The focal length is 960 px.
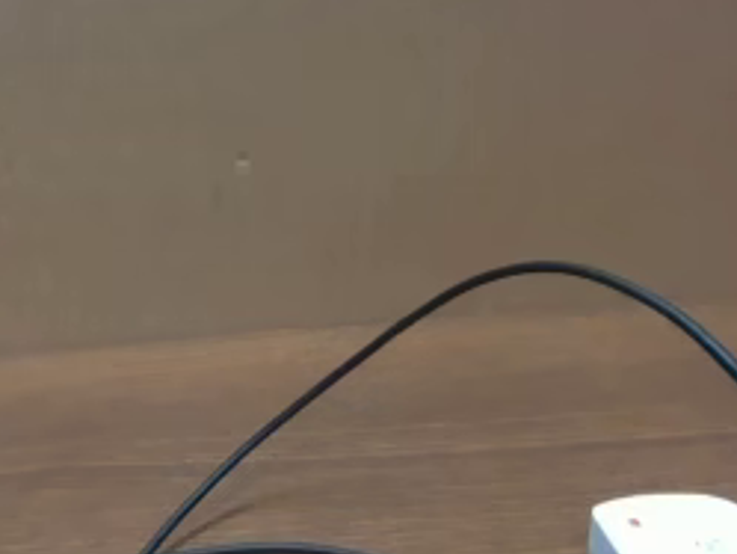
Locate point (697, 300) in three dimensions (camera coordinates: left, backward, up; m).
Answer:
(-0.206, -0.662, -0.017)

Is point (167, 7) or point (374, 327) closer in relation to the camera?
point (167, 7)

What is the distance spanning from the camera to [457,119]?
0.606 meters

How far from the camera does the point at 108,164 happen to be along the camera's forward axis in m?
0.582

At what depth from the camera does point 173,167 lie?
589 millimetres

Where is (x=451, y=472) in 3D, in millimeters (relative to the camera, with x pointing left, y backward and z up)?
(-39, -472, -95)

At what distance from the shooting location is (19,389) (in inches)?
21.97

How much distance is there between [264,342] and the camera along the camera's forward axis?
2.016 ft

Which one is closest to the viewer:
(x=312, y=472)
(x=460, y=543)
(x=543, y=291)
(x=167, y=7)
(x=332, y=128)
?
(x=460, y=543)

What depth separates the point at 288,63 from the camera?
580mm

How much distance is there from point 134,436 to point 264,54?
0.775ft

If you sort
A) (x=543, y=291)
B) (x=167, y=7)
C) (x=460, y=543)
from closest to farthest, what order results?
1. (x=460, y=543)
2. (x=167, y=7)
3. (x=543, y=291)

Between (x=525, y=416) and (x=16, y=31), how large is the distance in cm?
36.1

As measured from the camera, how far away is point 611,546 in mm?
374

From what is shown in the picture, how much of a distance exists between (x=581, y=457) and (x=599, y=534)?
0.098 m

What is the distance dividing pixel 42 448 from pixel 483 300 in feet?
0.991

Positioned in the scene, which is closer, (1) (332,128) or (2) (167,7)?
(2) (167,7)

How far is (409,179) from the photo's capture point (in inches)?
24.17

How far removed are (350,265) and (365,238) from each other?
19 millimetres

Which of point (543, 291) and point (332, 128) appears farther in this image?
point (543, 291)

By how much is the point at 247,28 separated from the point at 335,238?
139 mm

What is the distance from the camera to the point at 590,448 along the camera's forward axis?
1.615 feet

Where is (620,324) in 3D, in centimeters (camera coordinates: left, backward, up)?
(-15.1, -62.9, -3.1)
